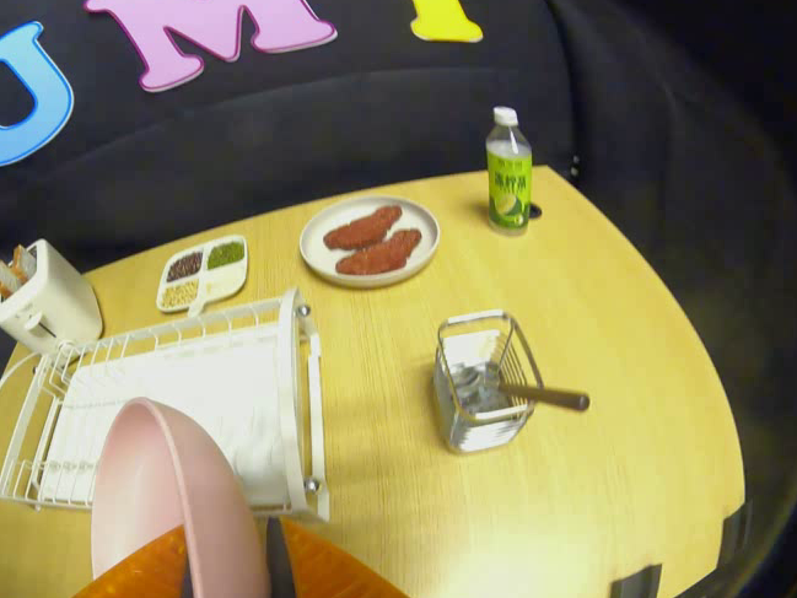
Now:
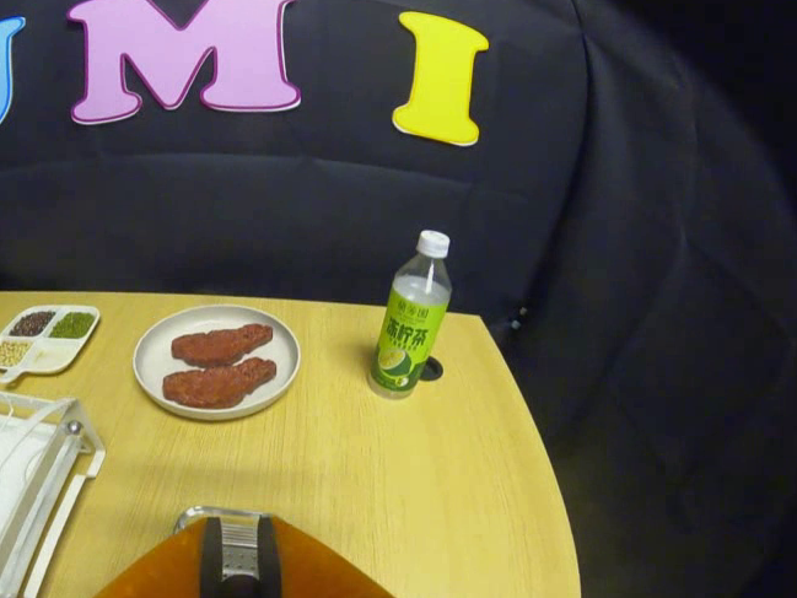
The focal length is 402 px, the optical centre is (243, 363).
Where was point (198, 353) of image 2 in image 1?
[351, 239]
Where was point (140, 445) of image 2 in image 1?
[343, 319]
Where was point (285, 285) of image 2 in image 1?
[381, 176]
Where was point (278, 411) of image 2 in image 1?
[437, 263]
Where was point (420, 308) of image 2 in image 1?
[515, 161]
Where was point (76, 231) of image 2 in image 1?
[185, 181]
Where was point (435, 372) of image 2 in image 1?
[536, 212]
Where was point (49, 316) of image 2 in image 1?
[197, 255]
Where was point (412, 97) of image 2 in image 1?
[418, 12]
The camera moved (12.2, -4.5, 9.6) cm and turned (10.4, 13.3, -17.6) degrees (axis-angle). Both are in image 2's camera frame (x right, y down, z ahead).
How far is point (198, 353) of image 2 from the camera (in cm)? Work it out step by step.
In image 1: (351, 239)
Lens distortion: too large to triangulate
Estimated depth ≈ 48.1 cm
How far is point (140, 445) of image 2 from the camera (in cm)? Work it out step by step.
In image 1: (343, 319)
Lens distortion: too large to triangulate
Estimated depth ≈ 39.3 cm
